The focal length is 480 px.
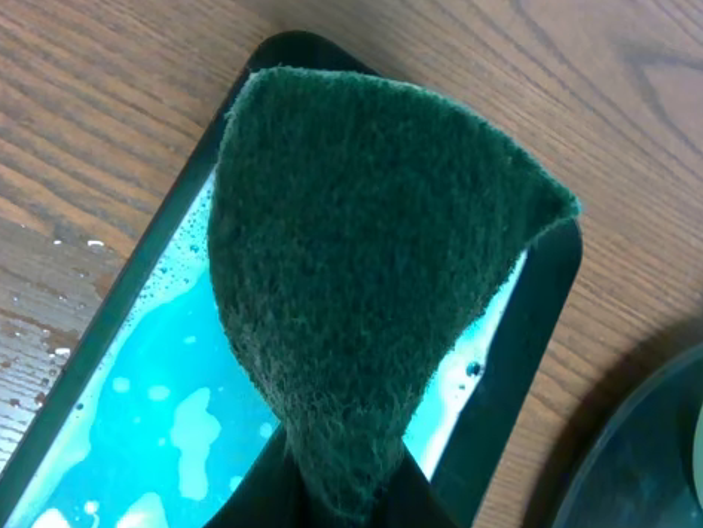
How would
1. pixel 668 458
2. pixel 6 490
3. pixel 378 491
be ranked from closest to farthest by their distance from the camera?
pixel 378 491
pixel 6 490
pixel 668 458

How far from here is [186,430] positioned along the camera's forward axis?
21.8cm

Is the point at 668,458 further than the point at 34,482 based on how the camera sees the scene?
Yes

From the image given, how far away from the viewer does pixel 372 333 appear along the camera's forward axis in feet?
0.235

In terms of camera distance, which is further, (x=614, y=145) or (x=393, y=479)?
(x=614, y=145)

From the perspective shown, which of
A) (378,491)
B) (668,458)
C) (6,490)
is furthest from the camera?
(668,458)

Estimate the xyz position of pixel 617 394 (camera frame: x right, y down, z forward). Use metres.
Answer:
(0.166, 0.082, 0.305)

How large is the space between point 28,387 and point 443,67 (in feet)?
0.865

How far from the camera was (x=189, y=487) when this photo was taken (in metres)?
0.218

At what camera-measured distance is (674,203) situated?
12.89 inches

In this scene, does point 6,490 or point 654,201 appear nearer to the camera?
point 6,490

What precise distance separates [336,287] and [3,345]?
0.196 meters

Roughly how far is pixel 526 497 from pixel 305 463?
0.258m

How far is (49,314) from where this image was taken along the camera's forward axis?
20.6cm

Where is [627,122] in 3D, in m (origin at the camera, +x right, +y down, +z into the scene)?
(0.179, -0.092, 0.317)

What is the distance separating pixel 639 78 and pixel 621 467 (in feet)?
0.815

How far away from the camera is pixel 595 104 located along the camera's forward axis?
310 mm

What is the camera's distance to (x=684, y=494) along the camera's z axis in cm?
31.1

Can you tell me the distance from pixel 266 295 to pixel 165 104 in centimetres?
18.7

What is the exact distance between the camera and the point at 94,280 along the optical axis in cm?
21.3

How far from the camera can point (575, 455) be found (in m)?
0.293

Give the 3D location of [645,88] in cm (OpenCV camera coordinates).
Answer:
(19.5, -11.6, 32.4)

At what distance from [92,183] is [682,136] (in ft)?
1.200
